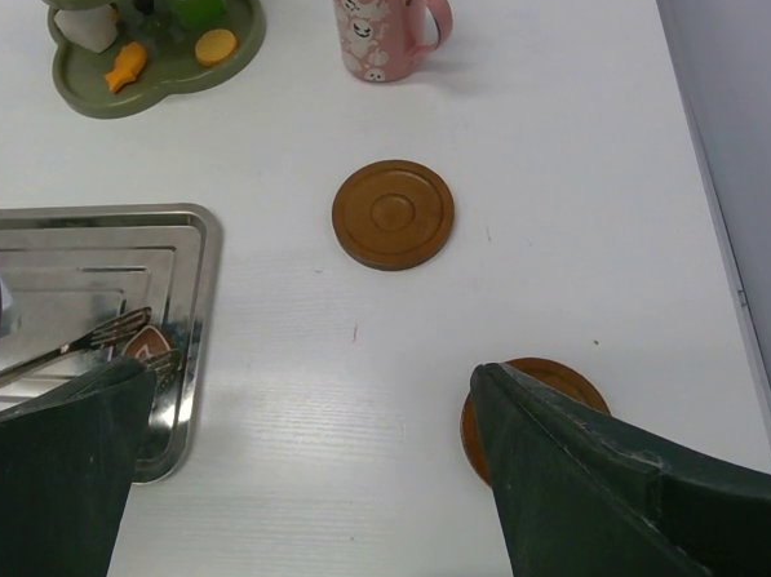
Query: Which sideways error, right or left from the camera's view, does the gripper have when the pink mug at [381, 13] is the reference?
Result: left
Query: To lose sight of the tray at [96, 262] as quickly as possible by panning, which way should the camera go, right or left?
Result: right
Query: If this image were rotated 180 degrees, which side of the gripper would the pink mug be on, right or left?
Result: left
